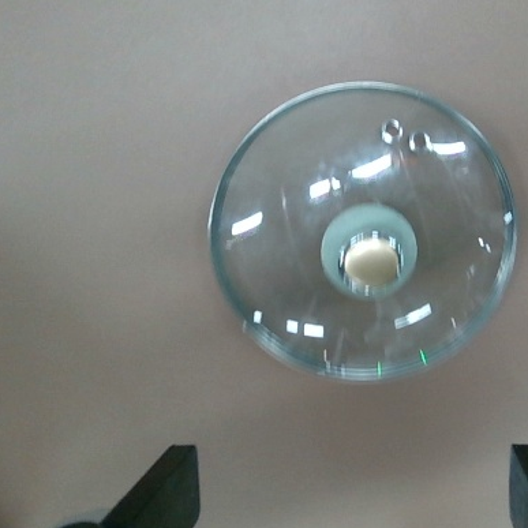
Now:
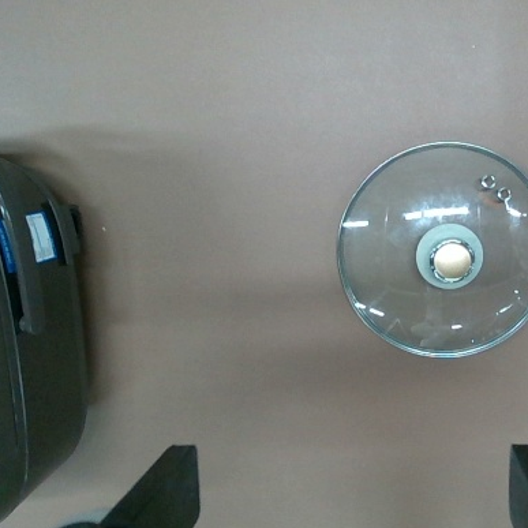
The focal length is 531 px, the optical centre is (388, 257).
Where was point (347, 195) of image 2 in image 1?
[205, 207]
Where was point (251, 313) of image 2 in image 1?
[141, 393]
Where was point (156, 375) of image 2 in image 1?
[54, 500]
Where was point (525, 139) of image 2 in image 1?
[428, 52]
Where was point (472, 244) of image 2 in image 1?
[394, 229]
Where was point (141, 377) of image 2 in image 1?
[36, 508]
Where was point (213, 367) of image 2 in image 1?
[122, 469]
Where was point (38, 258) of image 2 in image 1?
out of view
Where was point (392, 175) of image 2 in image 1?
[256, 161]
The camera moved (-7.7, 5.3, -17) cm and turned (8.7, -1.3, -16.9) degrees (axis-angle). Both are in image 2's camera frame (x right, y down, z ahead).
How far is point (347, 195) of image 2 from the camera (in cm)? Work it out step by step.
Same point in image 1: (205, 207)
Lens distortion: small
Corrected for the turn = (205, 207) rotated by (-8.7, 1.3, 16.9) degrees = (230, 238)
Disparity in x = 230 − 347 = -117 px
Pixels from centre = 230 − 388 = -158 px
Depth = (focal length × move right − pixels from centre × move ahead) / disparity = (531 × (-7.7) − (-158) × (-17)) / (-117) = (-4088.7 − 2686) / (-117) = -6774.7 / (-117) = 57.9 cm
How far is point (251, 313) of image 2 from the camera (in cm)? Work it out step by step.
Same point in image 1: (141, 393)
Lens distortion: small
Corrected for the turn = (141, 393) rotated by (-8.7, 1.3, 16.9) degrees = (104, 399)
Disparity in x = 104 − 251 = -147 px
Pixels from centre = 104 − 388 = -284 px
Depth = (focal length × move right − pixels from centre × move ahead) / disparity = (531 × (-7.7) − (-284) × (-17)) / (-147) = (-4088.7 − 4828) / (-147) = -8916.7 / (-147) = 60.7 cm
